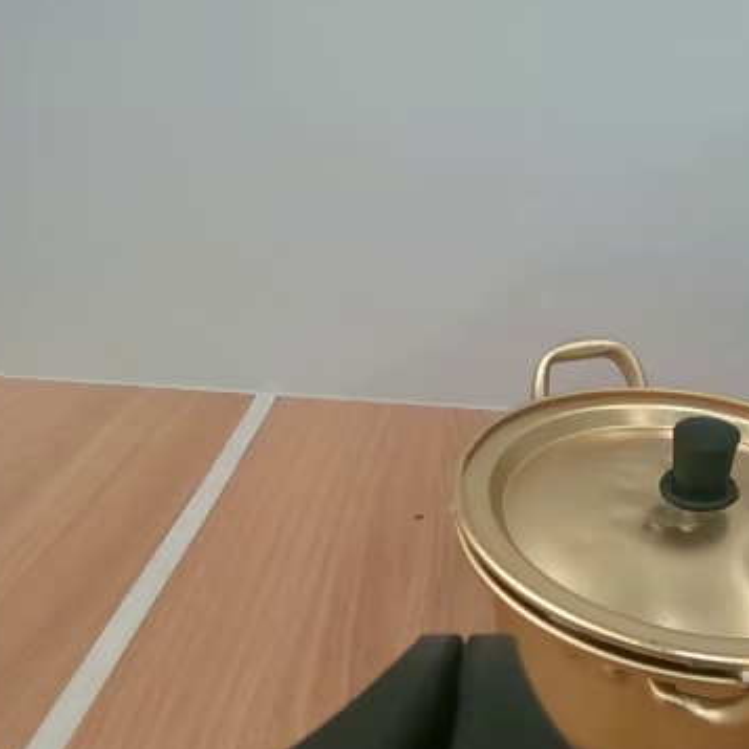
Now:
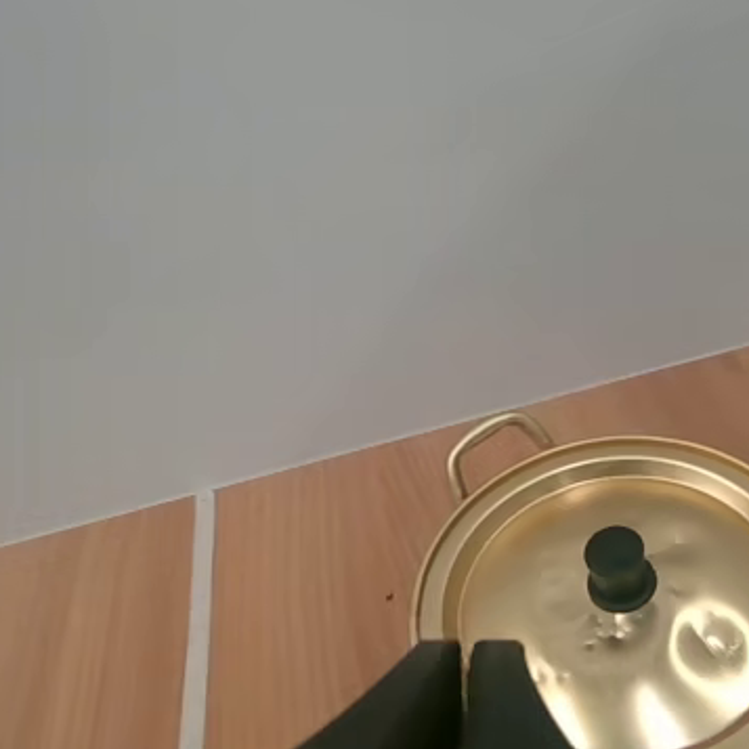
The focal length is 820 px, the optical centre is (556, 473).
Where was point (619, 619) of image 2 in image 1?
[688, 515]
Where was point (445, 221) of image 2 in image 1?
[604, 181]
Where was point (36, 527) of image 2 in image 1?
[93, 368]
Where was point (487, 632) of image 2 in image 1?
[536, 497]
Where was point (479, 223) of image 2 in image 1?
[634, 196]
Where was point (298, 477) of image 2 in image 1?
[363, 409]
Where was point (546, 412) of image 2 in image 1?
hidden
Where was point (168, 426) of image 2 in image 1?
[265, 304]
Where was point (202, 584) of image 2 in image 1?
[230, 458]
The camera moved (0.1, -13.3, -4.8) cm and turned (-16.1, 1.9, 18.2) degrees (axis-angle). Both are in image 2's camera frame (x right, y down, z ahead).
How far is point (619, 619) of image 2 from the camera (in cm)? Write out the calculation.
In image 1: (688, 515)
Lens distortion: small
With the camera's turn undone = (688, 515) rotated by (16.1, -1.9, -18.2) degrees = (634, 245)
Disparity in y = 245 - 619 = -374 px
Pixels from centre = 245 - 473 = -228 px
Depth = (focal length × move down - pixels from centre × move ahead) / disparity = (820 × (-13.3) - (-228) × (-4.8)) / (-374) = (-10906 - 1094.4) / (-374) = -12000.4 / (-374) = 32.1 cm
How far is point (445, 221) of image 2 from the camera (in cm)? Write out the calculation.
In image 1: (604, 181)
Lens distortion: small
With the camera's turn undone = (604, 181) rotated by (16.1, -1.9, -18.2) degrees = (433, -108)
Disparity in y = -108 - 221 = -329 px
Pixels from centre = -108 - 473 = -581 px
Depth = (focal length × move down - pixels from centre × move ahead) / disparity = (820 × (-13.3) - (-581) × (-4.8)) / (-329) = (-10906 - 2788.8) / (-329) = -13694.8 / (-329) = 41.6 cm
